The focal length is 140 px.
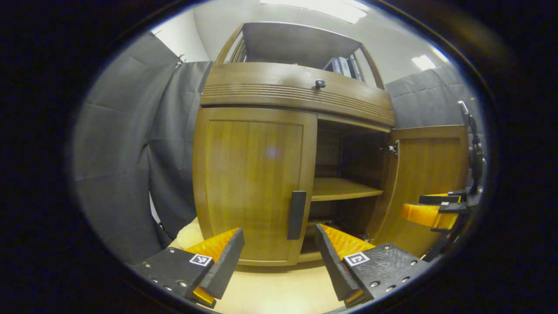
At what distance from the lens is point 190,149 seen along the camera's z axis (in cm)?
83.6

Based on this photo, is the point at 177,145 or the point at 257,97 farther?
the point at 177,145

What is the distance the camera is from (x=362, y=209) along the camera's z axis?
474 millimetres

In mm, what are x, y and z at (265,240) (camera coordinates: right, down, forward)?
(-36, 255, 323)

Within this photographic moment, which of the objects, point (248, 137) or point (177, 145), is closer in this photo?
point (248, 137)

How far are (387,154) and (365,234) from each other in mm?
366

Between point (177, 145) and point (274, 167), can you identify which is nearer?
point (274, 167)

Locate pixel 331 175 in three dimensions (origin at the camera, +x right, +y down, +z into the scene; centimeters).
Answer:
(29.0, 10.1, 71.3)

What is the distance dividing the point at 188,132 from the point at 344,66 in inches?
42.52

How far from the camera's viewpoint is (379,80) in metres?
0.355

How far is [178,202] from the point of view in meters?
0.790

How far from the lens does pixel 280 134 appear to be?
0.305 m

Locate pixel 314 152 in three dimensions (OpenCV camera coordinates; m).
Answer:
(0.085, -0.019, 0.315)

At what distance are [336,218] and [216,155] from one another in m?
0.756

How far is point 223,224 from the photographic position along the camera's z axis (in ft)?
1.009

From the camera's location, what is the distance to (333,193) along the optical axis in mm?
371

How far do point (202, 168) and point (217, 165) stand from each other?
0.041 m

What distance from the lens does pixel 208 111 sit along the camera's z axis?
0.932ft

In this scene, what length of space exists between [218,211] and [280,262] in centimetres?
29.2

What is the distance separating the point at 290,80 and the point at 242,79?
122 millimetres

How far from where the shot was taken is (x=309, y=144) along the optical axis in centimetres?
31.3
